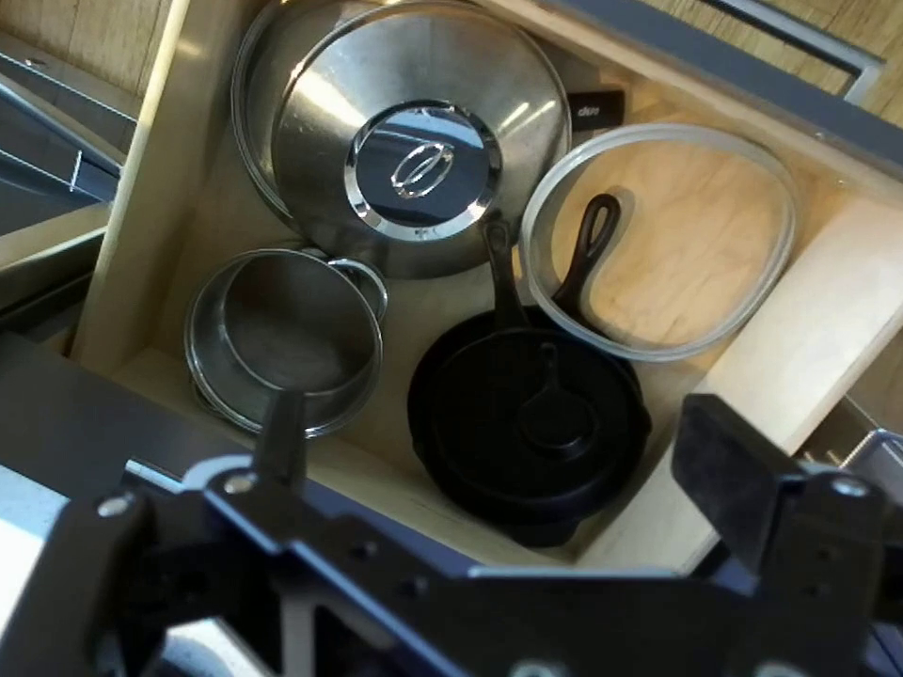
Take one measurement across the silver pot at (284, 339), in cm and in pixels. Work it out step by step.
Real size ≈ 21.8 cm
Opposite edges: (205, 285), (361, 406)
Apparent size = sqrt((361 - 205)^2 + (406 - 285)^2) = 197 px
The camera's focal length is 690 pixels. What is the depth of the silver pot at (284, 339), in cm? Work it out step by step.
Distance = focal length * real size / apparent size = 690 * 21.8 / 197 = 76.4 cm
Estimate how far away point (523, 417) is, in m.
0.77
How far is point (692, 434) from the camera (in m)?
0.15
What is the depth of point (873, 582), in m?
0.09
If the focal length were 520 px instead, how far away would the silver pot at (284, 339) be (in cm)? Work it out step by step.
Distance = focal length * real size / apparent size = 520 * 21.8 / 197 = 57.5 cm
